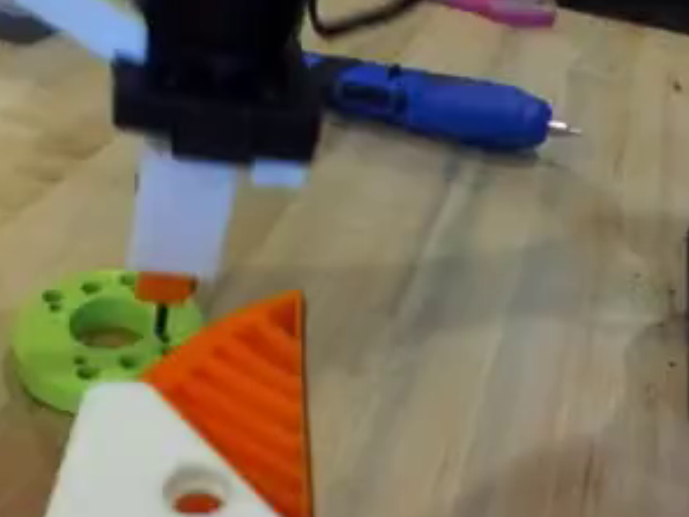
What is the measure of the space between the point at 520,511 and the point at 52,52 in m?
0.513

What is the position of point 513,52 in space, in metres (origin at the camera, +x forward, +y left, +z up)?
(0.795, -0.155, 0.190)

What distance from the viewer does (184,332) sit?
0.391 meters

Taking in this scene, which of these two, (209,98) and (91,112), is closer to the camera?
(209,98)

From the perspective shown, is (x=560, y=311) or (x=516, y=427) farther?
(x=560, y=311)

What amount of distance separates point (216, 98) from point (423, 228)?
0.911 feet

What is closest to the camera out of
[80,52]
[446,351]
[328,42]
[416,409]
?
[416,409]

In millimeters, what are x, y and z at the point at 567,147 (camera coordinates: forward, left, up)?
(652, -168, 84)

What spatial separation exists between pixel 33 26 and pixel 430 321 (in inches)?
16.61

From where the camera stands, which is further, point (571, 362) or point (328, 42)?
point (328, 42)

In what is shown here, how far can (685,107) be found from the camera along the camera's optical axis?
0.739m

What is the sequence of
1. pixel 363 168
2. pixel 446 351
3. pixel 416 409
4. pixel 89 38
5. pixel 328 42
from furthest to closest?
pixel 328 42 → pixel 363 168 → pixel 446 351 → pixel 416 409 → pixel 89 38

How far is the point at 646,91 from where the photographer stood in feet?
2.482

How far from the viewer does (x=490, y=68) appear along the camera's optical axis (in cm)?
75.7

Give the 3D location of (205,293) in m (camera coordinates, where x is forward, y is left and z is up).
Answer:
(0.448, 0.075, -0.019)

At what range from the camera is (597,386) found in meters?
0.432

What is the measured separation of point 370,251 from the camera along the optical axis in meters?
0.503

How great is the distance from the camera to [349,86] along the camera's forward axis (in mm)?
620

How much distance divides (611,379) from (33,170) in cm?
36.3

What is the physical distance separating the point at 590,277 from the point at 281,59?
0.973ft

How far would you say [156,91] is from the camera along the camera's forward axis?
0.868 ft

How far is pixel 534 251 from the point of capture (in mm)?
528

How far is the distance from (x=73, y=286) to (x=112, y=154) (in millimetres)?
170
